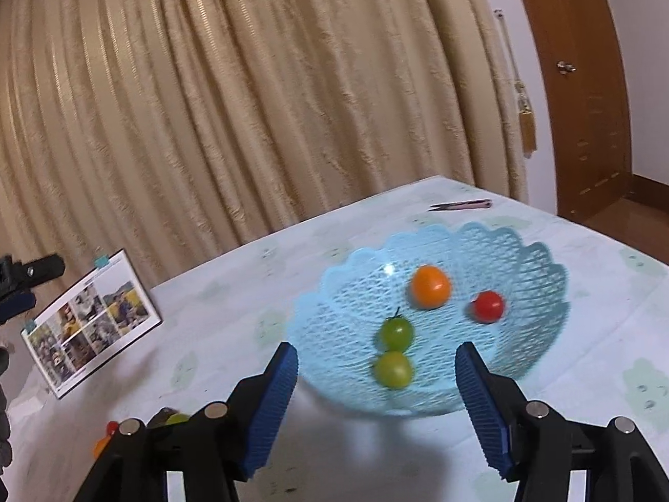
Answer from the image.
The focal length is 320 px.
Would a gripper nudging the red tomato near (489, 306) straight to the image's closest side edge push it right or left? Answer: right
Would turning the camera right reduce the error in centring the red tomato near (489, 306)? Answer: yes
